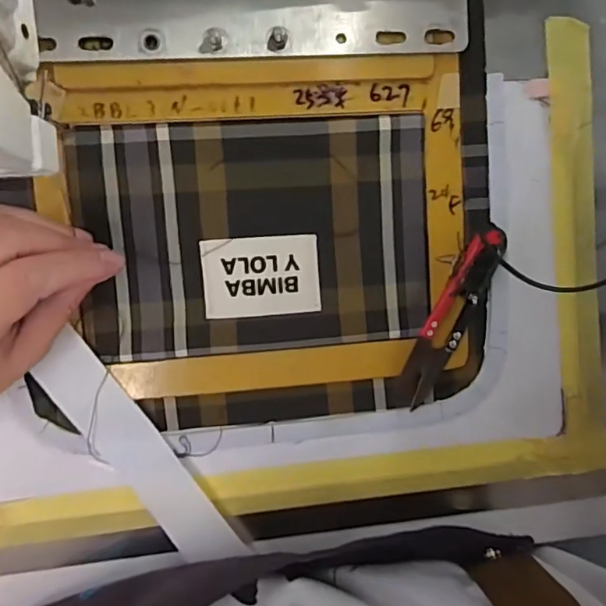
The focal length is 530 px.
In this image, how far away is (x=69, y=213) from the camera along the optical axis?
27.3 cm

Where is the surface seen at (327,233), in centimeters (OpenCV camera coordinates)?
(1.4, -3.7, 28.1)

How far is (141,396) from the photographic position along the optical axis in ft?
0.941

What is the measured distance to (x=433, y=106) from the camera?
10.59 inches

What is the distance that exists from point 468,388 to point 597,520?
109 millimetres

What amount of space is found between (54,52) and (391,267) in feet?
0.633

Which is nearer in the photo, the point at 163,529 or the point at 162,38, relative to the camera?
the point at 162,38

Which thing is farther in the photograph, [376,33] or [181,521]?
[181,521]

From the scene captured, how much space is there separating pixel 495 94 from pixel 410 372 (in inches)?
6.19

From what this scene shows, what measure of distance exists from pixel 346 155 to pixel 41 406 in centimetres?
20.2

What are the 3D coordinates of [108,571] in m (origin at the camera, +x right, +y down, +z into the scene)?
(-0.105, 0.146, 0.310)

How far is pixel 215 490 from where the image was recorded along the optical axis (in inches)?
11.85

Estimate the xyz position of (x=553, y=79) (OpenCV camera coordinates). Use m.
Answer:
(0.136, -0.121, 0.271)

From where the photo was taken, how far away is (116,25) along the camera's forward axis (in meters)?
0.247

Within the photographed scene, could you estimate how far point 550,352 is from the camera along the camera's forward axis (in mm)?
294

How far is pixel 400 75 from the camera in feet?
0.864

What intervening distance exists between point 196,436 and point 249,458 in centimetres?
3.1

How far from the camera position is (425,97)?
0.880 feet

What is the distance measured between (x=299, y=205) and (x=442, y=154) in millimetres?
81

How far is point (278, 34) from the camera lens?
248 millimetres

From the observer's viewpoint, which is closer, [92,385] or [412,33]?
[412,33]
